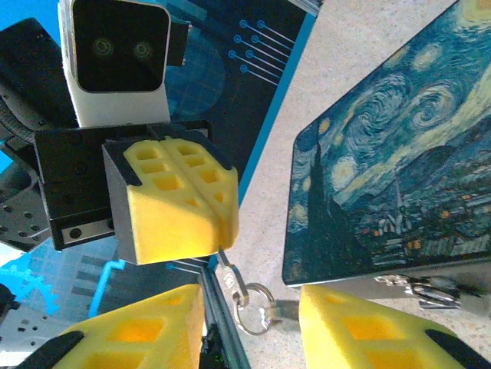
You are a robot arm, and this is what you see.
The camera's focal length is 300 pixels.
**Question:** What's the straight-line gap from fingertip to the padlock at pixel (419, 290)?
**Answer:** about 0.156 m

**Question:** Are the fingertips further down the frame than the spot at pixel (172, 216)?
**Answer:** yes

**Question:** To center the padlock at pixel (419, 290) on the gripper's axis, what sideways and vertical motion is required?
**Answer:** right: 0.112 m / down: 0.075 m

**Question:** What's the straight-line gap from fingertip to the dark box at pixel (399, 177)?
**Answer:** about 0.153 m

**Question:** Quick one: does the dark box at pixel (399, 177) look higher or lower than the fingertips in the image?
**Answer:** higher

